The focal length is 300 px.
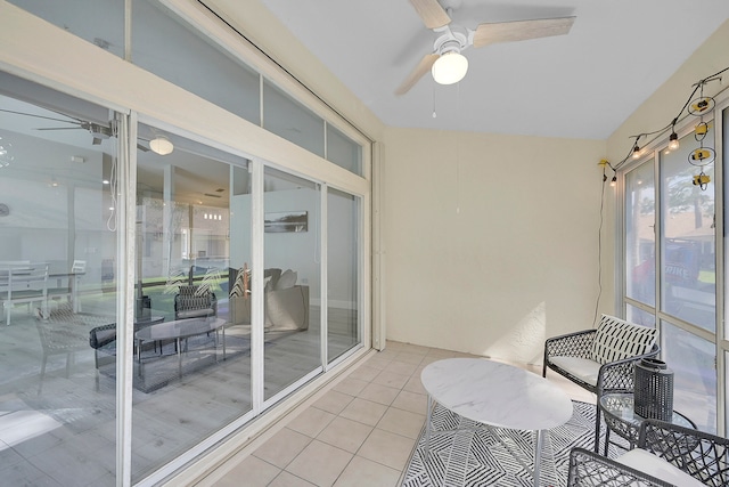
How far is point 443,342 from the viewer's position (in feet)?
13.8

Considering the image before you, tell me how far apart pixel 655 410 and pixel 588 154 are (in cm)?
290

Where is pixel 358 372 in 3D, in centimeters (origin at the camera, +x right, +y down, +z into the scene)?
(-7, 151, 346)

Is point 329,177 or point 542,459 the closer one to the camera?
point 542,459

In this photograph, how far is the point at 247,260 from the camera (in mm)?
2348

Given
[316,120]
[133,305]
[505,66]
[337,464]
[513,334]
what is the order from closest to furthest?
[133,305]
[337,464]
[505,66]
[316,120]
[513,334]

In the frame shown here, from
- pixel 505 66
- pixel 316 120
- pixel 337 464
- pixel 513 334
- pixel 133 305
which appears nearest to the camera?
pixel 133 305

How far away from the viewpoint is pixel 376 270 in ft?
13.7

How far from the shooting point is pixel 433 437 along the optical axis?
2.28 m

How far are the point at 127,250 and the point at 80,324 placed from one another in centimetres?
45

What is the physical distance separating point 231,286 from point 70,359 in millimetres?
965

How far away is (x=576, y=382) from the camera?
2.50 metres

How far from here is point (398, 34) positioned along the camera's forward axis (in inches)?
90.3

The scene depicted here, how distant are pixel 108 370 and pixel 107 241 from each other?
0.67 m

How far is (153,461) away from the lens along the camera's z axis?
1.75m

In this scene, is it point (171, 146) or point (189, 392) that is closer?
point (171, 146)

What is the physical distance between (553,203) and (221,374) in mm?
4012

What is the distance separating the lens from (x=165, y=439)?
1884mm

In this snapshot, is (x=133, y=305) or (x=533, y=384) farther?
(x=533, y=384)

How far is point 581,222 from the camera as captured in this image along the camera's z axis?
3.54 metres

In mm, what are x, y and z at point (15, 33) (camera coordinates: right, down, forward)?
(-1374, -825, 1161)

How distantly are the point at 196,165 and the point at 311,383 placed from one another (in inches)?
87.7

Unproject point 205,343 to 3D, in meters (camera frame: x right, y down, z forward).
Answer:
(-1.23, 0.78, 2.28)
